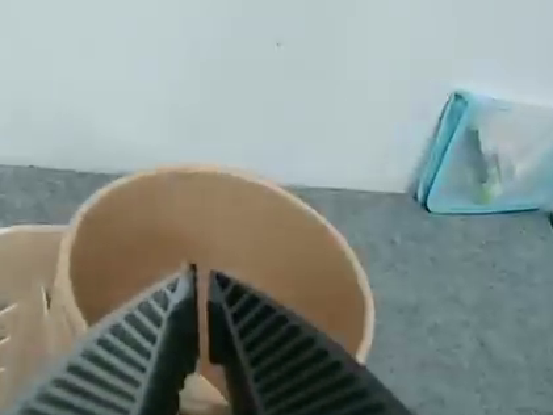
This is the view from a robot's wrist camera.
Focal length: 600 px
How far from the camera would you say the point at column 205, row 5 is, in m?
0.465 metres from the camera.
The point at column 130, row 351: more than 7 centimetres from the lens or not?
Yes.
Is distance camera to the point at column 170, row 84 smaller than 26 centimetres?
No.
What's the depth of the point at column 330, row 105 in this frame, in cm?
The camera is 57.5 centimetres from the point at column 330, row 105.
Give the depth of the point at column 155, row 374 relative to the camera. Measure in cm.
Estimated at 9.4 centimetres.
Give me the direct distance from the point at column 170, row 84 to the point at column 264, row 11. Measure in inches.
Around 3.9 inches, point to point.
